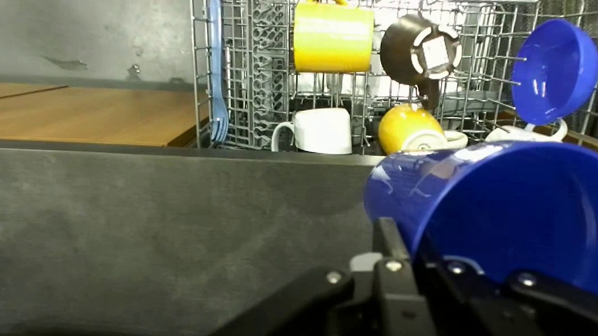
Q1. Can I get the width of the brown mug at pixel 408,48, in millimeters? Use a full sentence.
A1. A gripper closing on the brown mug at pixel 408,48 needs an opening of about 81 mm.

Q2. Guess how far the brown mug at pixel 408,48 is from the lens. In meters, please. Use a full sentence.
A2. Along the camera's viewing axis, the brown mug at pixel 408,48 is 0.508 m out.

